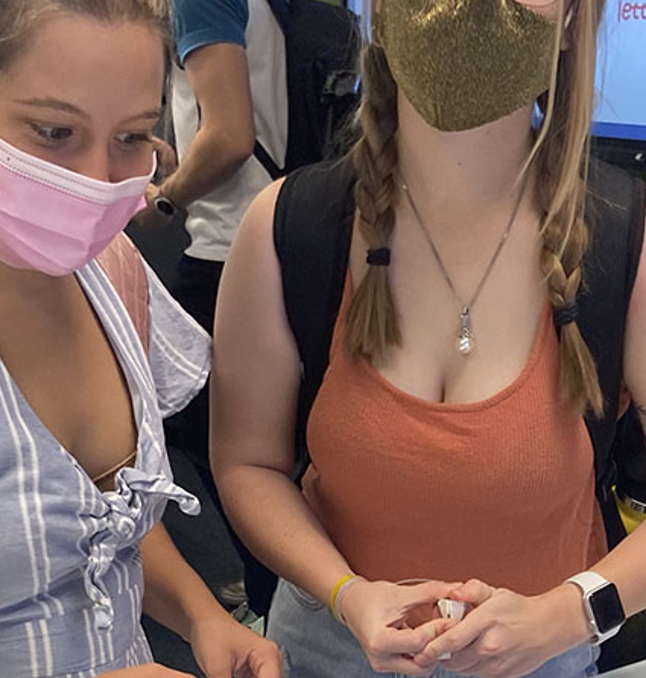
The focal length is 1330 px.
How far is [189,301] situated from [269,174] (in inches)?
12.4

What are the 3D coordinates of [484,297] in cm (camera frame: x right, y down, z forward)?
(16, -4, 128)

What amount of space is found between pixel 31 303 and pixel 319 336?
320 mm

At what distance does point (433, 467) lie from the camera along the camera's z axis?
1.23m

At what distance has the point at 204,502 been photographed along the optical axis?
3790 mm

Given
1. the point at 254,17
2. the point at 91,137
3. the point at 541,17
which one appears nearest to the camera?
the point at 91,137

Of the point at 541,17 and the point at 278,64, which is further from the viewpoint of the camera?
the point at 278,64

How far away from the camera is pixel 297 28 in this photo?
2791 millimetres

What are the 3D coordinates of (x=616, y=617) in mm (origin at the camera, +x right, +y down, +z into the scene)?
(263, 249, 1167)

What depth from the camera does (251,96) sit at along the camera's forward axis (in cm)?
272

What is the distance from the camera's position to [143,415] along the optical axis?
3.72 feet

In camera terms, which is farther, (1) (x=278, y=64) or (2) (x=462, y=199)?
(1) (x=278, y=64)

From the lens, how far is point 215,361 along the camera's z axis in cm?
137

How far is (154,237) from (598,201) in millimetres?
1905

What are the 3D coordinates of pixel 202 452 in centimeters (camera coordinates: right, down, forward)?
(-25, 24, 279)

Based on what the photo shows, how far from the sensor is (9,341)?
3.40 feet

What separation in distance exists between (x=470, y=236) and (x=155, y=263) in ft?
5.80

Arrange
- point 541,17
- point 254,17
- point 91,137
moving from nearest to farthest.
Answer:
point 91,137
point 541,17
point 254,17

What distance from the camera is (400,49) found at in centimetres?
125

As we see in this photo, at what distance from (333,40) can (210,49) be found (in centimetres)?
31

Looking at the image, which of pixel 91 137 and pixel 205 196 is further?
pixel 205 196

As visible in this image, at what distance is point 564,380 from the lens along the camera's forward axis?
124cm

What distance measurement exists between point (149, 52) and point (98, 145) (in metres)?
0.08
